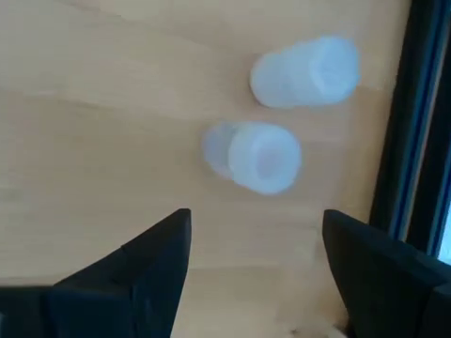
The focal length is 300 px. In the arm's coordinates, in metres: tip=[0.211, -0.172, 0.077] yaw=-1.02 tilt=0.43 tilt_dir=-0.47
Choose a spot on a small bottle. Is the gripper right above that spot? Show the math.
Small bottle: at (256, 139)
Where the gripper would land: (201, 178)
Error right in the image: about 0.013 m
Error up in the image: about 0.027 m
Image right, in the arm's axes = (cos(yaw), sin(yaw)) = (cos(-1.02), sin(-1.02)) = (0.523, -0.852)
Image up, in the arm's axes = (-sin(yaw), cos(yaw)) = (0.852, 0.523)
Move = error right * image right + error up * image up = 0.013 * (0.523, -0.852) + 0.027 * (0.852, 0.523) = (0.030, 0.003) m
New position = tip + move = (0.211, -0.172) + (0.030, 0.003) = (0.241, -0.169) m
Distance to move = sqrt(0.030^2 + 0.003^2) = 0.030 m
Lined up (within 0.02 m)? 0.030 >= 0.02, so no
